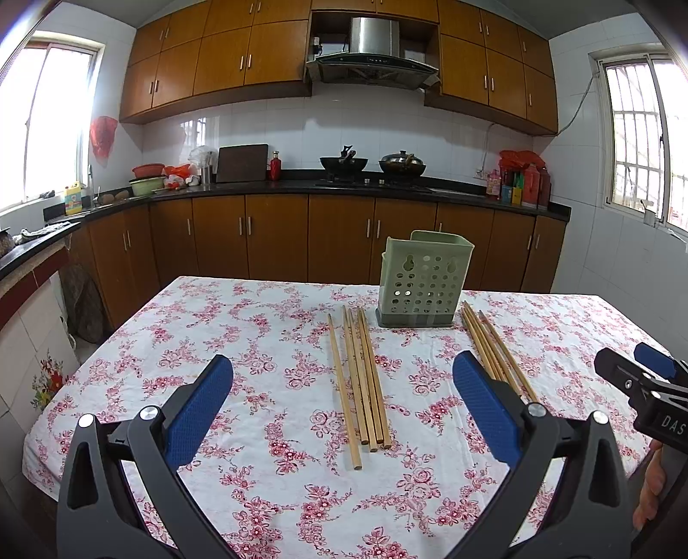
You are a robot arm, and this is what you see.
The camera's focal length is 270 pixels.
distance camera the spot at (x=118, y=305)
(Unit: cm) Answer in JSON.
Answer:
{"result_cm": 117.7}
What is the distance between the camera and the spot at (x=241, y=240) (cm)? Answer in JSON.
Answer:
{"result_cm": 153.9}
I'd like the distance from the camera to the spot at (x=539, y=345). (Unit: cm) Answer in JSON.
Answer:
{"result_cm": 35.8}
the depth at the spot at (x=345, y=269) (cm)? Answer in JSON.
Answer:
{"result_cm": 162.9}
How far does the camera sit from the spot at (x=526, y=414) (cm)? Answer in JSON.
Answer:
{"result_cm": 6.1}
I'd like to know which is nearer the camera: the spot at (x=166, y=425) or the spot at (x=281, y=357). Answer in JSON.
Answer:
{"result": "spot at (x=166, y=425)"}
